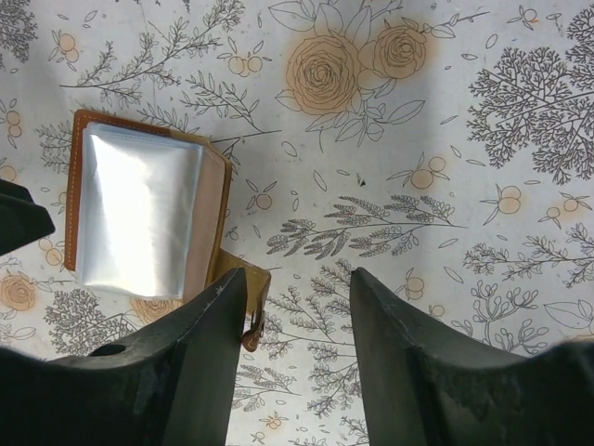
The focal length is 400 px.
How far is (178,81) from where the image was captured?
0.230 meters

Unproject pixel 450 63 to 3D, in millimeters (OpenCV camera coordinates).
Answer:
(78, -81, 204)

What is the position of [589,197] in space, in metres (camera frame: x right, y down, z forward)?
(0.151, -0.013, 0.205)

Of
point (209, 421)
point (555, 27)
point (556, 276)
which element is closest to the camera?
point (209, 421)

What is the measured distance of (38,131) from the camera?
0.251 m

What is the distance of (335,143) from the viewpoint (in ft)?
0.728

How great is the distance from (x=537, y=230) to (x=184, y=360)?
20.7 cm

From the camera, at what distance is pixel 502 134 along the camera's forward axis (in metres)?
0.206

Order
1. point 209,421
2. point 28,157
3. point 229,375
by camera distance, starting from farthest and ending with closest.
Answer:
point 28,157 > point 229,375 > point 209,421

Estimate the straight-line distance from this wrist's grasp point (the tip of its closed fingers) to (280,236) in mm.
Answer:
90

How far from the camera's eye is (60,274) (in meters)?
0.270

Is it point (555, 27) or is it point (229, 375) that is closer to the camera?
point (229, 375)

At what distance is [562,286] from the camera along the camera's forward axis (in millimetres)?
216

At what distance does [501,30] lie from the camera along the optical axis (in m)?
0.197

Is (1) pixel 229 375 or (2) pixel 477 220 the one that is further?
(2) pixel 477 220

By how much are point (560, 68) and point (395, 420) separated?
200mm

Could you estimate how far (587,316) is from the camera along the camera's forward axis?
0.217m

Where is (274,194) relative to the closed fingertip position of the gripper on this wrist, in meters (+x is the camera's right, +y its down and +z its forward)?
(-0.013, -0.036, 0.084)

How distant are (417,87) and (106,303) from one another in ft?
0.771

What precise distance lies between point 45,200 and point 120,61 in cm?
10.3

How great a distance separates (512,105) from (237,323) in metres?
0.177

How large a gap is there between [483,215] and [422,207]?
3.2cm

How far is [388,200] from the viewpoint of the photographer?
22.3 centimetres

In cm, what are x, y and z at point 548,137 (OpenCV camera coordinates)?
(12.8, -4.4, 20.3)

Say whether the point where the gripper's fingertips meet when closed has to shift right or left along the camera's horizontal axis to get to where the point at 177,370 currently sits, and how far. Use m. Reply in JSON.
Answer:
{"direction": "left", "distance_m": 0.020}

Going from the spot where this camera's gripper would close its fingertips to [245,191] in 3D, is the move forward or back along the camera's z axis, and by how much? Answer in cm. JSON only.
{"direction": "forward", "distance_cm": 8.7}
